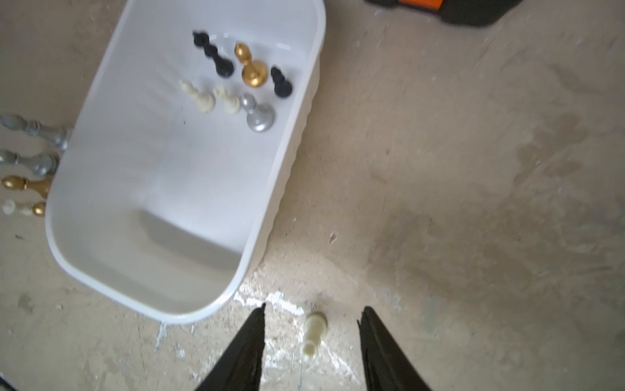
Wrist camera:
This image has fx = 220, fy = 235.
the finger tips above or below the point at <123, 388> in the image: above
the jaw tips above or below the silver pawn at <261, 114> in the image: below
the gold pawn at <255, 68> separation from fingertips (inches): 8
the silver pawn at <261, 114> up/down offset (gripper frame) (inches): up 2
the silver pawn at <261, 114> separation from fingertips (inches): 7
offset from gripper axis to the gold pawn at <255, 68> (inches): left 2 / up 4
